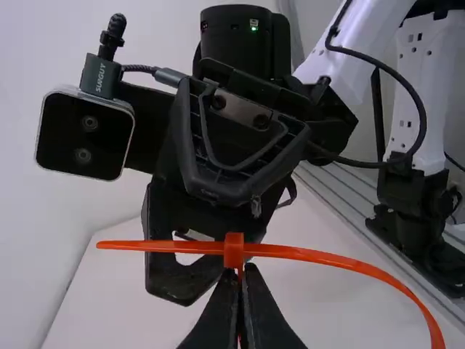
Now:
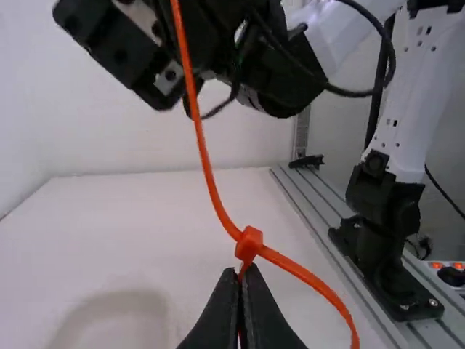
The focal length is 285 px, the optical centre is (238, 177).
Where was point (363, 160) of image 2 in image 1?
[386, 161]
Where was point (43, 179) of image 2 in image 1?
[86, 240]
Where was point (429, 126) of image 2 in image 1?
[439, 117]
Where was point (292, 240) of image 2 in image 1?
[333, 238]
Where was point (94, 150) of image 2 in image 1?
[122, 200]
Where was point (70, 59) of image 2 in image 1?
hidden
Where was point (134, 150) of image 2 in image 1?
hidden
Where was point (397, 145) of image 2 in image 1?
[414, 141]
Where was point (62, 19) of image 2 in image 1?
moved
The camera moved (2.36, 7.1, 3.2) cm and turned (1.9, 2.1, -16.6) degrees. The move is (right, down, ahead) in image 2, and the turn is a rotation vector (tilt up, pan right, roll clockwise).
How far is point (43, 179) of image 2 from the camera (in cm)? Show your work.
Same point in image 1: (86, 240)
Lens distortion: small
Without the rotation = (86, 240) rotated by (-1.9, -2.1, 16.6) degrees = (58, 202)
Shift in y = 202 - 179 = 23 px
Pixels from centre = 202 - 177 = 25 px
Depth = (focal length * move down - pixels from centre * move ahead) / shift = (285 * 7.1 - 25 * 3.2) / 23 = (2023.5 - 80) / 23 = 1943.5 / 23 = 84.5 cm
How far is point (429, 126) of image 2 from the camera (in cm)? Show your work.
Same point in image 1: (439, 117)
Lens distortion: small
Without the rotation = (439, 117) rotated by (-1.9, -2.1, 16.6) degrees = (430, 185)
Shift in y = 185 - 126 = 59 px
Pixels from centre = 185 - 177 = 8 px
Depth = (focal length * move down - pixels from centre * move ahead) / shift = (285 * 7.1 - 8 * 3.2) / 59 = (2023.5 - 25.6) / 59 = 1997.9 / 59 = 33.9 cm
